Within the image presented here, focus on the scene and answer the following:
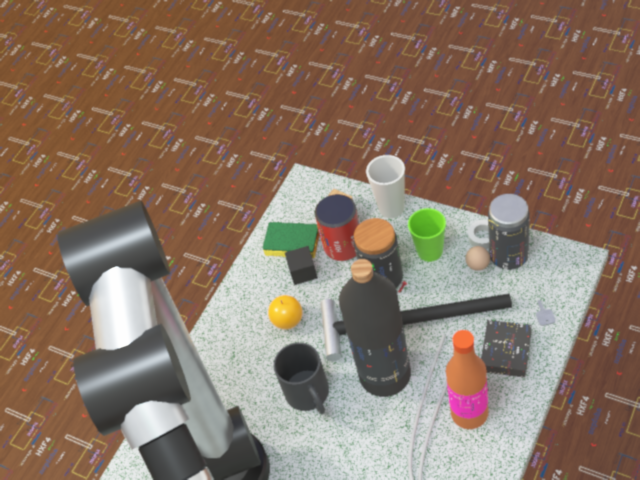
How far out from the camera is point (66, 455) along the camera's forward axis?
8.933ft

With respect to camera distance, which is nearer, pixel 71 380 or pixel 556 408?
pixel 556 408

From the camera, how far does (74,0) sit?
3.910m

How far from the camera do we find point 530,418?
1565 millimetres

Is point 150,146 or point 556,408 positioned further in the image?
point 150,146

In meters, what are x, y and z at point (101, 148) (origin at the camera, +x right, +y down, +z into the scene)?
(-0.748, -0.313, 3.401)

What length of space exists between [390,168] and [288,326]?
348 mm

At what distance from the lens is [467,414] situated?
152.8 cm

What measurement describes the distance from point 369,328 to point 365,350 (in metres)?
0.068

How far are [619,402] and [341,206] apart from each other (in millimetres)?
1201

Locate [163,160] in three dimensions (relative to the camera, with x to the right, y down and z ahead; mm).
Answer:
(-523, -266, 3322)

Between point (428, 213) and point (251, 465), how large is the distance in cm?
54.4

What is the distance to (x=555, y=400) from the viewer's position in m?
2.589

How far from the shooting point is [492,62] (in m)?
3.347

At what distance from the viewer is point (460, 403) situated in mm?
1504

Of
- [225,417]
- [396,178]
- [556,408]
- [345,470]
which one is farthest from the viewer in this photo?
[556,408]

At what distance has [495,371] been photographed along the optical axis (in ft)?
5.291
